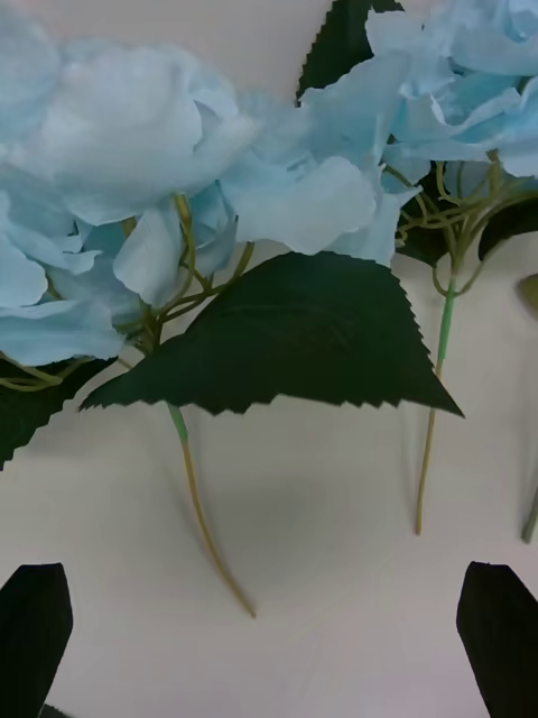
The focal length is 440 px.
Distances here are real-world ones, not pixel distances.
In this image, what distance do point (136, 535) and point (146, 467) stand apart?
0.04m

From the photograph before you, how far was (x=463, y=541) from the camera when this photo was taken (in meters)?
0.30

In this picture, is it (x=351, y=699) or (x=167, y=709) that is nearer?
(x=167, y=709)

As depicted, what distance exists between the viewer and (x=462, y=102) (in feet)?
0.42

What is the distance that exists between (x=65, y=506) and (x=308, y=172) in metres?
0.19

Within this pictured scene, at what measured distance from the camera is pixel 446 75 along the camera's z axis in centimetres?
12.6

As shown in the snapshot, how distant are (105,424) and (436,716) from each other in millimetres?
389

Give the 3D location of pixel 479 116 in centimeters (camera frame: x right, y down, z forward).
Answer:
(5.8, -6.6, 11.8)

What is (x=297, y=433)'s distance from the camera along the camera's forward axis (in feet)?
0.77

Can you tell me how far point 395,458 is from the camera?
0.852 ft

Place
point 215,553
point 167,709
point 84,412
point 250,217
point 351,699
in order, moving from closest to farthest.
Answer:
point 250,217, point 84,412, point 215,553, point 167,709, point 351,699

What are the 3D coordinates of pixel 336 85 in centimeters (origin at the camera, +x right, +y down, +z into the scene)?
(2.1, -8.0, 12.8)

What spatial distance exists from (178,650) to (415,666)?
194mm

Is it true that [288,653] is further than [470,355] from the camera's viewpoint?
Yes

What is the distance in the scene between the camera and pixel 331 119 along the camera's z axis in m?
0.13

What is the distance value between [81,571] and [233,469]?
0.314 feet

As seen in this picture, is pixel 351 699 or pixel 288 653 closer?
pixel 288 653

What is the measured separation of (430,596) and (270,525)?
0.496ft

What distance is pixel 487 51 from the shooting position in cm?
12.1

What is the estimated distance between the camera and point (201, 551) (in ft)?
0.80

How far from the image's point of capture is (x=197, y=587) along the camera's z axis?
0.25 meters

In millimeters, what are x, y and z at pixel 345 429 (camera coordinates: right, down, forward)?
(44, 39, 242)

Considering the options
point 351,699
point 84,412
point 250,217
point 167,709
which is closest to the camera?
point 250,217
